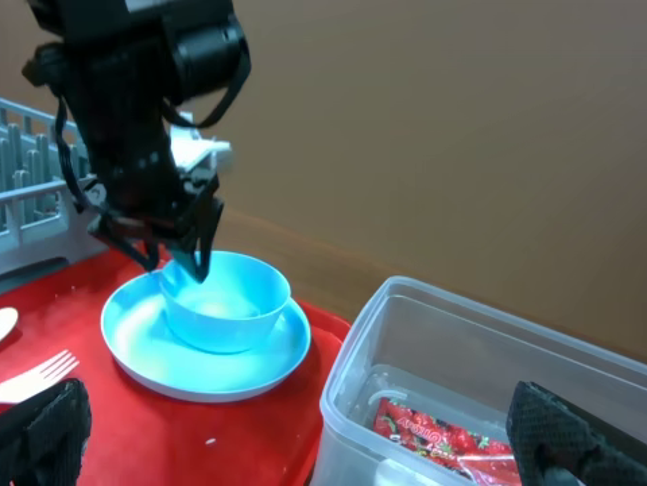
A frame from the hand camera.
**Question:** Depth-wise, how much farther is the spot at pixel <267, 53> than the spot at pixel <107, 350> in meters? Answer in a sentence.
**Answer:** I'd say 0.242 metres.

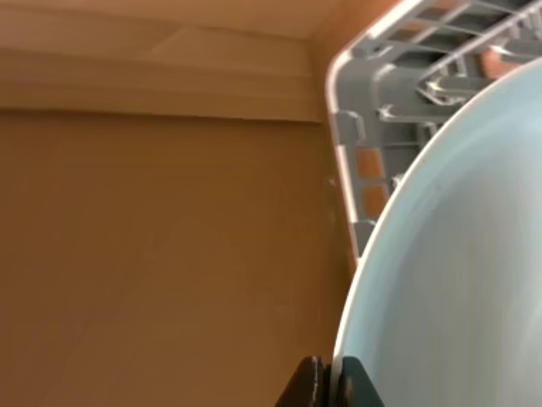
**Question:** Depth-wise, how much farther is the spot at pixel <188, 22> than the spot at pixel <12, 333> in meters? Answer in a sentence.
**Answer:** I'd say 0.072 metres.

